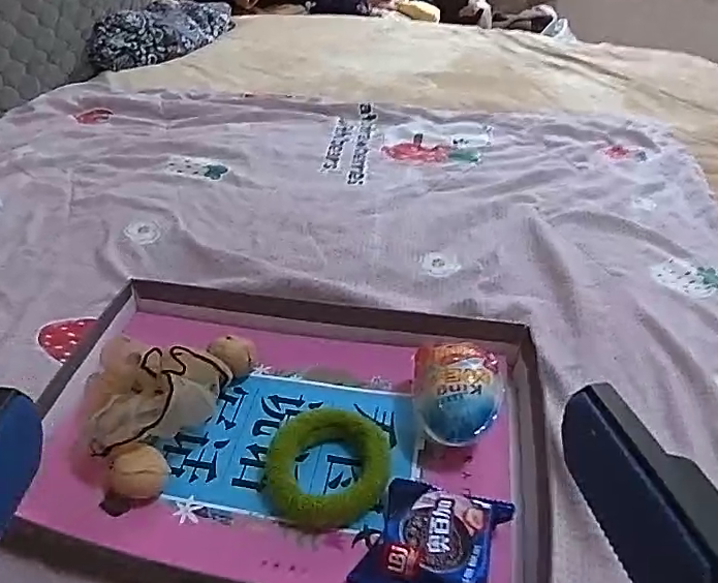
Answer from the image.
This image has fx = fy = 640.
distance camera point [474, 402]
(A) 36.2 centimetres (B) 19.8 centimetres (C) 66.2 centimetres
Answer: (A)
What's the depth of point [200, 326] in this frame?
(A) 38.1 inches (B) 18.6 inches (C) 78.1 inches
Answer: (B)
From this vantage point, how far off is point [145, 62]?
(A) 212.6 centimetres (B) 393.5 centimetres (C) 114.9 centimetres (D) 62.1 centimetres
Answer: (C)
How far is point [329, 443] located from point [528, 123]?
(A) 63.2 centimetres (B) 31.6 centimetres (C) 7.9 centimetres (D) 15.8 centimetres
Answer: (A)
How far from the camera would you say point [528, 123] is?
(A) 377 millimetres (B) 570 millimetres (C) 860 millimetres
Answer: (C)
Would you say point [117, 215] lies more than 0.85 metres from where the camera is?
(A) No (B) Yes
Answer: (A)
